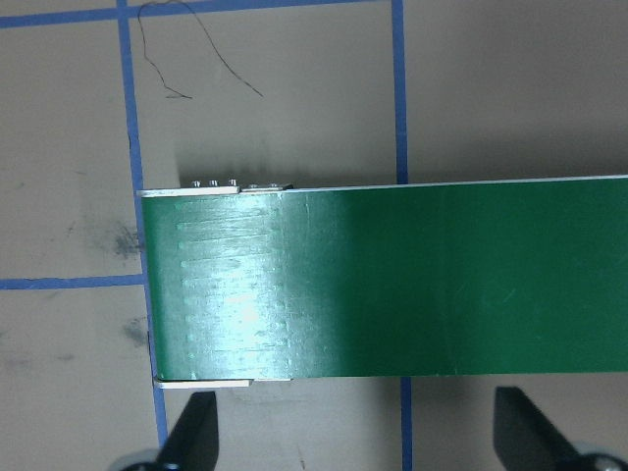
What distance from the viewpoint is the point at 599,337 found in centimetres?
35.3

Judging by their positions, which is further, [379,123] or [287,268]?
[379,123]

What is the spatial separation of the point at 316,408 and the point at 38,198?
1.094 ft

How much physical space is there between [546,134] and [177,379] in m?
0.38

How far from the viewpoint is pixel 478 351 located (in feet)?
1.17

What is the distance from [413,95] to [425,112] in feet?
0.06

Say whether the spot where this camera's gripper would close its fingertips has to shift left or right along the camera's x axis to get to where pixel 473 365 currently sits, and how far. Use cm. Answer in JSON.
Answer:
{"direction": "right", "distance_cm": 11.0}

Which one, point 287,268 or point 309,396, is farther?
point 309,396

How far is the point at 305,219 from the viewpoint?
35.1cm

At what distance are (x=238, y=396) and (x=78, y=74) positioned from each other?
338mm

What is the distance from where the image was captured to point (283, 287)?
35.9 centimetres

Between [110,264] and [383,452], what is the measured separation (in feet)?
1.06

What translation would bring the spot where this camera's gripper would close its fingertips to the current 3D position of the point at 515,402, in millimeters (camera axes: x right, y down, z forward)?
(46, -9, -28)

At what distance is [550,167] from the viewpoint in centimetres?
40.4

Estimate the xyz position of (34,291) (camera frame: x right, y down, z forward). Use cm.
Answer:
(-27.7, 5.6, 44.2)

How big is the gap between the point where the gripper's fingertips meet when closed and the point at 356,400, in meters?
0.30

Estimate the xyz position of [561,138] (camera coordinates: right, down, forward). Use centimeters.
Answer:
(21.5, -8.5, 40.0)

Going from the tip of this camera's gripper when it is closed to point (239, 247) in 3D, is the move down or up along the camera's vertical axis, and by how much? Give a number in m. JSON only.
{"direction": "up", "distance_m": 0.048}

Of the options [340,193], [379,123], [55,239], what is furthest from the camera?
[55,239]

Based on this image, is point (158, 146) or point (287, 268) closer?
point (287, 268)

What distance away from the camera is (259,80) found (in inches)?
16.00

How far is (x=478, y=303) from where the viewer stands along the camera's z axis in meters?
0.35

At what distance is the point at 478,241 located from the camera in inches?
13.72

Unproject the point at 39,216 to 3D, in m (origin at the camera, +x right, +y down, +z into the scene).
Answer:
(-0.265, -0.018, 0.432)

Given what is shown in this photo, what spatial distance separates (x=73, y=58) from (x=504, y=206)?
0.40 m

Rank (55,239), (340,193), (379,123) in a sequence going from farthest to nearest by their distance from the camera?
(55,239) > (379,123) > (340,193)

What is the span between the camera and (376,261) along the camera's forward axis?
35.3 centimetres
